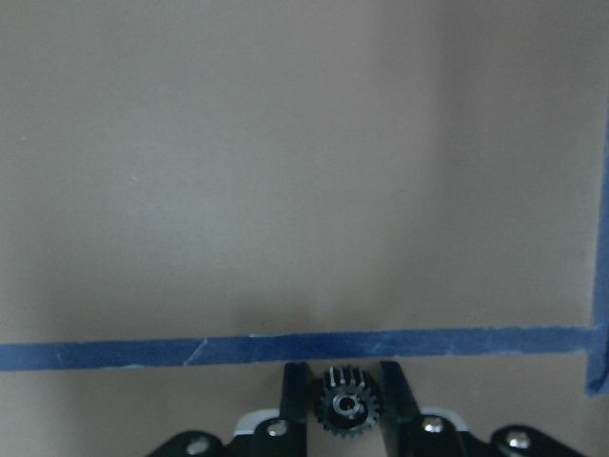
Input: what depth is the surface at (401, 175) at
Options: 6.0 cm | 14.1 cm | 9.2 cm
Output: 14.1 cm
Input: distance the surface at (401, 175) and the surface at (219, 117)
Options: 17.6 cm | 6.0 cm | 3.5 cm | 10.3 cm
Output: 6.0 cm
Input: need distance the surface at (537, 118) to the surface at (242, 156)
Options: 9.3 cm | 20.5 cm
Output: 9.3 cm
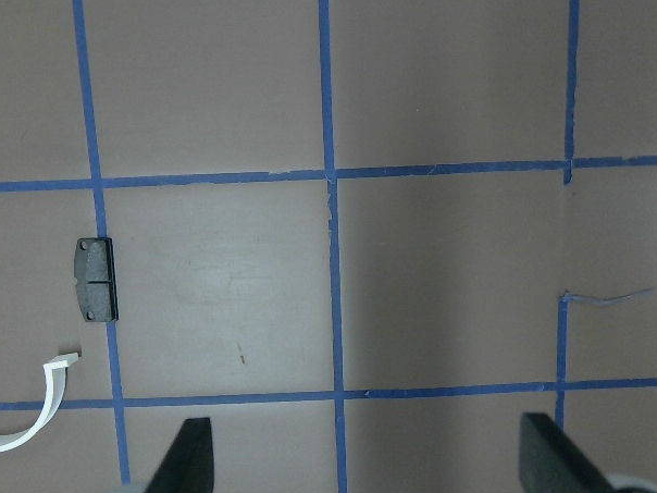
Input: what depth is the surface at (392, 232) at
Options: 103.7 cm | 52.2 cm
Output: 52.2 cm
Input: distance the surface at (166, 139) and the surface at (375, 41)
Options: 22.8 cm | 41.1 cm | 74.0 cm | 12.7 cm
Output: 22.8 cm
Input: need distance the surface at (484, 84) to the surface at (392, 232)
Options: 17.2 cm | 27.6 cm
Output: 17.2 cm
